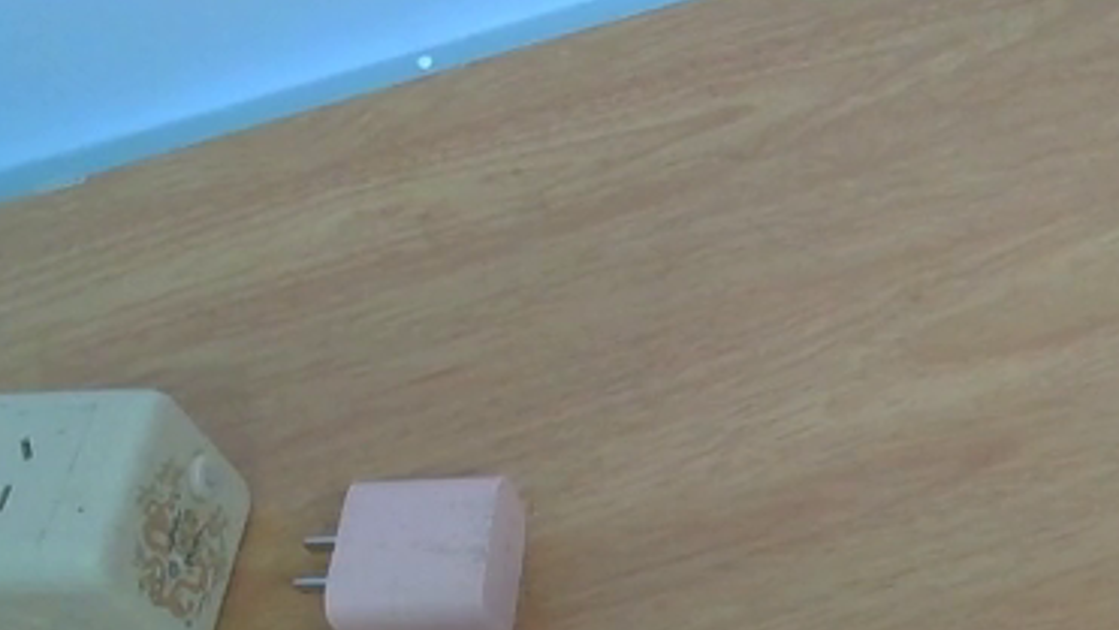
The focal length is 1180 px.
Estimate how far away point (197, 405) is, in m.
0.367
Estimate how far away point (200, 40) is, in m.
0.441
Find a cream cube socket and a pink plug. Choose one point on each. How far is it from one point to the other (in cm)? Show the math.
Cream cube socket: pixel (67, 526), depth ~ 27.7 cm
Pink plug: pixel (426, 565), depth ~ 29.4 cm
Offset across the image ~ 8.1 cm
Depth offset = 29.4 - 27.7 = 1.7 cm
Distance = sqrt(offset across the image**2 + depth offset**2) = sqrt(8.1**2 + 1.7**2) = 8.3 cm
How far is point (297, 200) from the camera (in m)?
0.410
